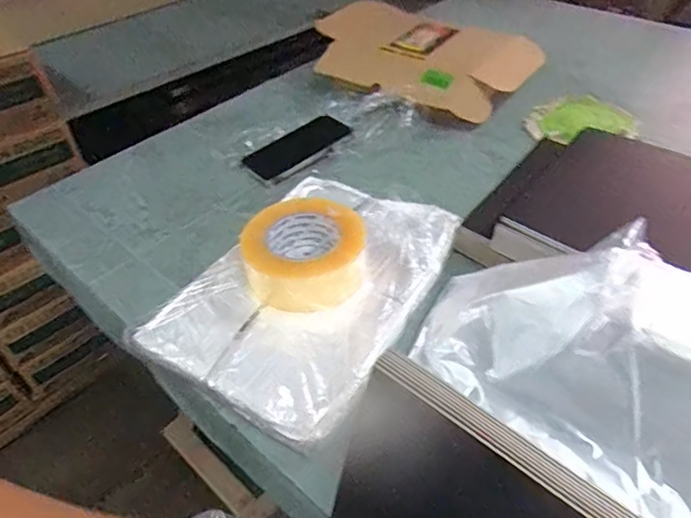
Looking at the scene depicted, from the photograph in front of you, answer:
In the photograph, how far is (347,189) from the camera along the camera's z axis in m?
0.695

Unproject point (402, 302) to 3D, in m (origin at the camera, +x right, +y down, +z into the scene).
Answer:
(0.059, 0.045, 0.526)

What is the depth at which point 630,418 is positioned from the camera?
1.332 feet

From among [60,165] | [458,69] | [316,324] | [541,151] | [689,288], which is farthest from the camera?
[60,165]

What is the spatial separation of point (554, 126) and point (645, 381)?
53.5 centimetres

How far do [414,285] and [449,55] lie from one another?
478 mm

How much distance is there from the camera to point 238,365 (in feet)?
1.585

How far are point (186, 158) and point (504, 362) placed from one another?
571 mm

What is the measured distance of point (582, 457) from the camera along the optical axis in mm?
432

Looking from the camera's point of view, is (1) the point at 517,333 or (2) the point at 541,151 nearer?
(1) the point at 517,333

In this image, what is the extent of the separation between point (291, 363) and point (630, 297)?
0.292 metres

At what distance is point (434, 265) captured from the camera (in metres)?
0.565

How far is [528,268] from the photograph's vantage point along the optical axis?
469mm

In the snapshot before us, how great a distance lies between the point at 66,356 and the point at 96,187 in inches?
30.67

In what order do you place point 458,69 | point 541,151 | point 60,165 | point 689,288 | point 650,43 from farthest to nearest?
point 60,165, point 650,43, point 458,69, point 541,151, point 689,288

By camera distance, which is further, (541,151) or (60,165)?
(60,165)

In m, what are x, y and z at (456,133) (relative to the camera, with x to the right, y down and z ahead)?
(0.168, -0.190, 0.772)

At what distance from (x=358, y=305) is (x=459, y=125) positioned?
0.390m

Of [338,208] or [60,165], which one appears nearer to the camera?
[338,208]

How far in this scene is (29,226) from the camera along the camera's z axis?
81.3 cm

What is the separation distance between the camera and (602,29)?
3.421 feet

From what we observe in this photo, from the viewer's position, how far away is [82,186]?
2.635 feet

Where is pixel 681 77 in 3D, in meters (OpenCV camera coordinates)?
(0.613, -0.331, 0.928)
